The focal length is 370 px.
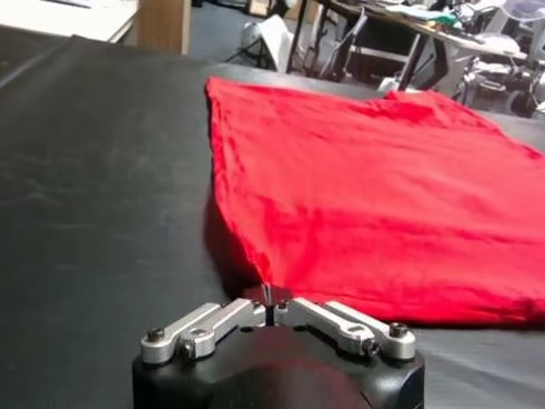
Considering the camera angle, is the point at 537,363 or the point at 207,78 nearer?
the point at 537,363

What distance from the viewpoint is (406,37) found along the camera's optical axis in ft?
12.246

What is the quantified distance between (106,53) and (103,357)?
0.492 meters

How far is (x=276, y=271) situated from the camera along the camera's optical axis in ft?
0.862

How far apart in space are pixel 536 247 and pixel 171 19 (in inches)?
38.62

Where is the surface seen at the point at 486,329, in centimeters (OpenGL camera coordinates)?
(14.3, -8.4, -25.1)

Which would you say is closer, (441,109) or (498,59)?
(441,109)

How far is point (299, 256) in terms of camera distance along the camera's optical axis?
265 mm

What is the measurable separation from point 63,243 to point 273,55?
3.082 m

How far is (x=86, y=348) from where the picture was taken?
6.86 inches

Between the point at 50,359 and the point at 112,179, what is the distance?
0.521 feet

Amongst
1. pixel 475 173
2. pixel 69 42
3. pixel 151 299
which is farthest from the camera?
pixel 69 42

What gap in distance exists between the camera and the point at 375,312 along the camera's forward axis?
256 mm

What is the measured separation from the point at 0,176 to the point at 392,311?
305 millimetres

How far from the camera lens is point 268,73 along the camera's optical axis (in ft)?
2.039

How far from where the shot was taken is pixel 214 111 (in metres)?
0.435

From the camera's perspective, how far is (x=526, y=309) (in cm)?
26.8

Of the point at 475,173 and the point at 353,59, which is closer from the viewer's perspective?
the point at 475,173

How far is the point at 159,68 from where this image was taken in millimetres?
529

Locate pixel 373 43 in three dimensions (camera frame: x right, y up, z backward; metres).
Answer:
(1.039, 1.658, -3.832)

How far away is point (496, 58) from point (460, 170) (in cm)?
168.0

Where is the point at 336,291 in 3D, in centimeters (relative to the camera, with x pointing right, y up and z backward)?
(4.5, -6.2, -26.3)

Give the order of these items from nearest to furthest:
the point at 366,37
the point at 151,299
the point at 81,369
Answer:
the point at 81,369, the point at 151,299, the point at 366,37
